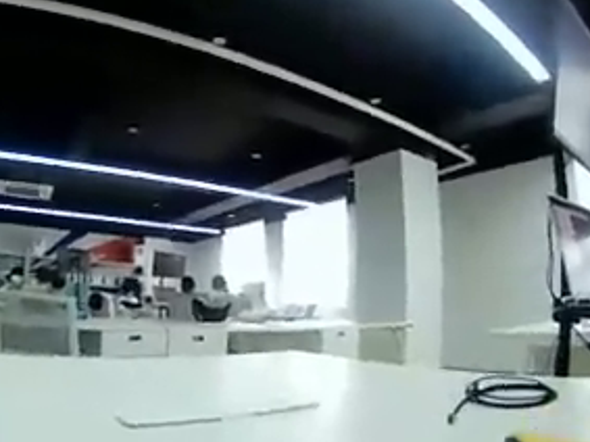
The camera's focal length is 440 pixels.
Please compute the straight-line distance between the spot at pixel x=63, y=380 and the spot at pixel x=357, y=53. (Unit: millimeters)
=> 3274 millimeters
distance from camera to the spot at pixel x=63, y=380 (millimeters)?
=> 672 millimeters
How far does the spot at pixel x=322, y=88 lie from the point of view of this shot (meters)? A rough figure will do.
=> 3.67 meters
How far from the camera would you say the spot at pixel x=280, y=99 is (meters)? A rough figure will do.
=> 4.01 meters
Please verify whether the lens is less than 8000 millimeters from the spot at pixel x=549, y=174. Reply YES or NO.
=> YES
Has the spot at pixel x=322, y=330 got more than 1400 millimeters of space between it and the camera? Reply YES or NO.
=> YES
